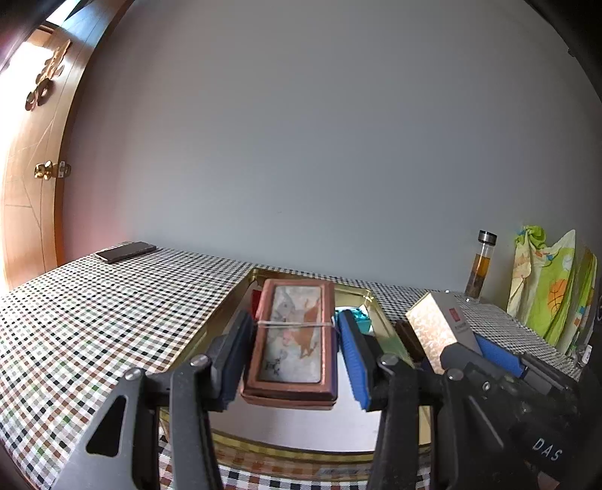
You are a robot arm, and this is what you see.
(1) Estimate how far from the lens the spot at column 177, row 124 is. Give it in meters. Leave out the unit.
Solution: 0.483
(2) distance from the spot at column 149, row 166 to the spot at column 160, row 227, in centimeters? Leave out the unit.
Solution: 17.8
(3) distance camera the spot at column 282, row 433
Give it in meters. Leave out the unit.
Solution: 0.137
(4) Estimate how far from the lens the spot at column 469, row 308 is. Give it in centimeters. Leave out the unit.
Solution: 47.4
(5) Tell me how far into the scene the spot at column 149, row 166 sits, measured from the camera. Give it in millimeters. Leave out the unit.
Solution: 509
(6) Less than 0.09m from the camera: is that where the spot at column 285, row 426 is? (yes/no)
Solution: no
